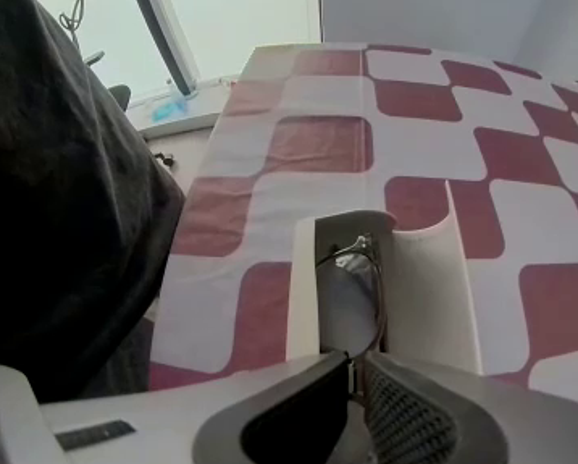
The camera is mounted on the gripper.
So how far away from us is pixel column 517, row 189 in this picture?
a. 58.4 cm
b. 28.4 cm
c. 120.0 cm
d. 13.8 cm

d. 13.8 cm

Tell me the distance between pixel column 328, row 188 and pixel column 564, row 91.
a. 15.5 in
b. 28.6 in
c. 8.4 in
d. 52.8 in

a. 15.5 in

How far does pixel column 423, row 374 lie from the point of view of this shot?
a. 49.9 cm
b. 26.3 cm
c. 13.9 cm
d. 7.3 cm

d. 7.3 cm

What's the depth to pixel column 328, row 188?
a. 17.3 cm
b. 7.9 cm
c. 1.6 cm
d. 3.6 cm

a. 17.3 cm

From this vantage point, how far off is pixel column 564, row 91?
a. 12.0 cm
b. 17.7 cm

b. 17.7 cm

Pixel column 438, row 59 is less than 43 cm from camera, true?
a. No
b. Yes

b. Yes

